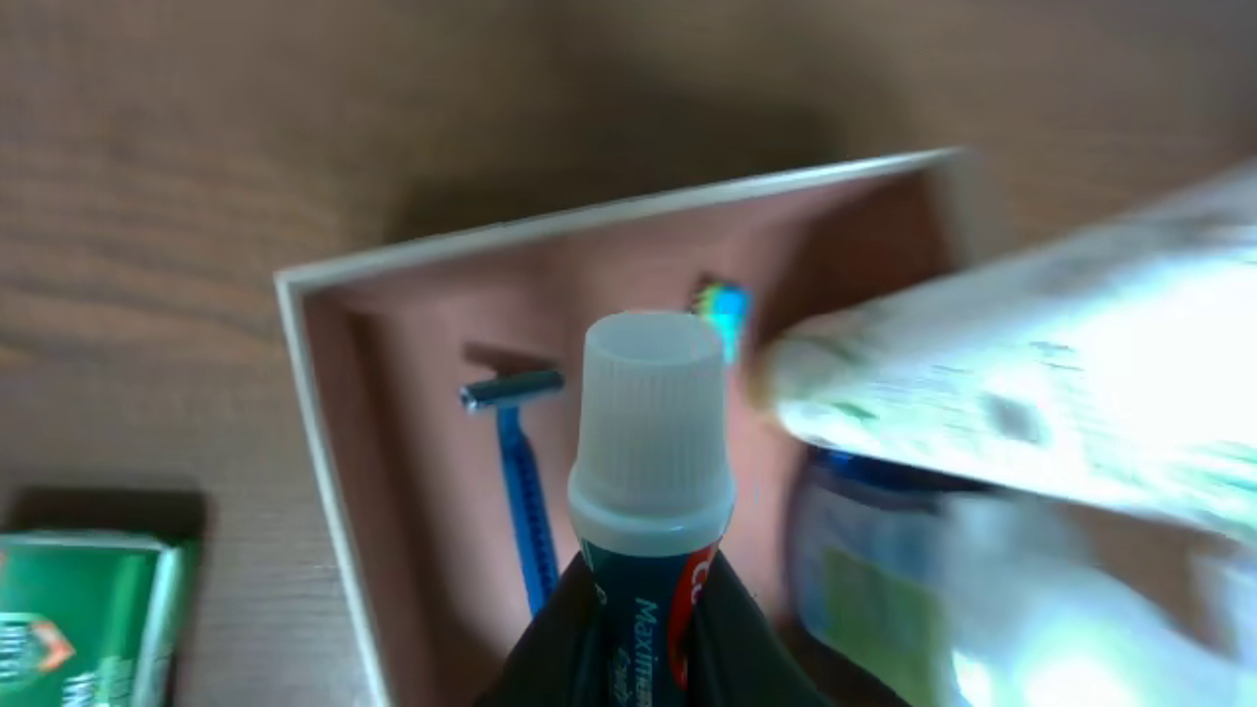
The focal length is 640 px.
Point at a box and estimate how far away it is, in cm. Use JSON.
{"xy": [831, 234], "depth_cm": 26.3}
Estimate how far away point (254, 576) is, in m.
0.22
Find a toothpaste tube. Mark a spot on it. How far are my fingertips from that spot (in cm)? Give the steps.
Where the fingertips would meet: pixel (627, 580), depth ≈ 9.5 cm
Toothpaste tube: pixel (653, 491), depth ≈ 7.3 cm
Forward = object depth − fingertip depth = 7.3 − 9.5 = -2.2 cm
Right of the fingertips ≈ 0.3 cm
Down from the fingertips ≈ -1.8 cm
Straight-line distance = √(forward² + right² + down²) = √((-2.2)² + 0.3² + (-1.8)²) = 2.9 cm
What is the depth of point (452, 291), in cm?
23.6
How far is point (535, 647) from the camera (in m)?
0.06
